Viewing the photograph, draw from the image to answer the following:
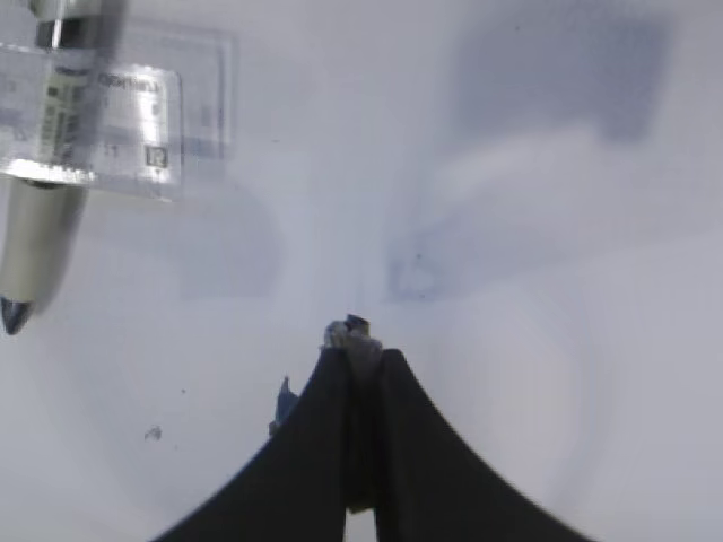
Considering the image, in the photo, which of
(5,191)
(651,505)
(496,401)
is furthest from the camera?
(651,505)

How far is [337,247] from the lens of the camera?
149 mm

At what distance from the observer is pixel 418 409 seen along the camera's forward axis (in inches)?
3.61

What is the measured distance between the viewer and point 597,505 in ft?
0.646

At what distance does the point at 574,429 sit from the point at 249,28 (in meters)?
0.152

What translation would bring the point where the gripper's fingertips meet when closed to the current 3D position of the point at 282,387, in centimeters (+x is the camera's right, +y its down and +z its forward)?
(-2.4, 1.8, 5.5)

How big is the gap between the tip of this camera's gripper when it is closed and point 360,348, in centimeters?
1.1

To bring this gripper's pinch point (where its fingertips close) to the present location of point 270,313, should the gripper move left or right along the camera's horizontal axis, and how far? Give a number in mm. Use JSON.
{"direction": "left", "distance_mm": 26}

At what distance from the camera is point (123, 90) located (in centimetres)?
12.0

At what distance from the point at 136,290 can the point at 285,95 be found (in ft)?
0.241

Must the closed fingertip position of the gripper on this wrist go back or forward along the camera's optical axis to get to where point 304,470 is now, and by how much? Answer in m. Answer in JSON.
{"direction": "back", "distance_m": 0.046}

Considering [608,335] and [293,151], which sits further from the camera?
[608,335]

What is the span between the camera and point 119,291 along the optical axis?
0.160 meters

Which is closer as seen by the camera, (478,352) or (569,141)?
(569,141)

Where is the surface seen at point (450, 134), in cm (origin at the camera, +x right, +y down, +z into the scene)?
(2.1, -2.7, 13.1)

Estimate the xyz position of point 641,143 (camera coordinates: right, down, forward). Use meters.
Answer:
(0.065, -0.025, 0.130)

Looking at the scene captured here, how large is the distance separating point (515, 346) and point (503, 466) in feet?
0.172

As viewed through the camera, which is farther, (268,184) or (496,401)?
(496,401)

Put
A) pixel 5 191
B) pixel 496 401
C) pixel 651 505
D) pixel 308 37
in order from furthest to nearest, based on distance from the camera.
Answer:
pixel 651 505 > pixel 496 401 > pixel 5 191 > pixel 308 37

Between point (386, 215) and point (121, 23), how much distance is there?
74 mm

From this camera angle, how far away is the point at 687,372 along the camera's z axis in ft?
0.539

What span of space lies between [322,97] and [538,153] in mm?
53

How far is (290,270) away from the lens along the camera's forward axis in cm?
15.3

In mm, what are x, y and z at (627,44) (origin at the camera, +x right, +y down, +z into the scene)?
(56, -44, 119)

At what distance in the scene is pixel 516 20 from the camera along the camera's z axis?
118mm

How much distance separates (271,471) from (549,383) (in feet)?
0.385

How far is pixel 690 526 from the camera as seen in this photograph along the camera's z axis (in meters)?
0.201
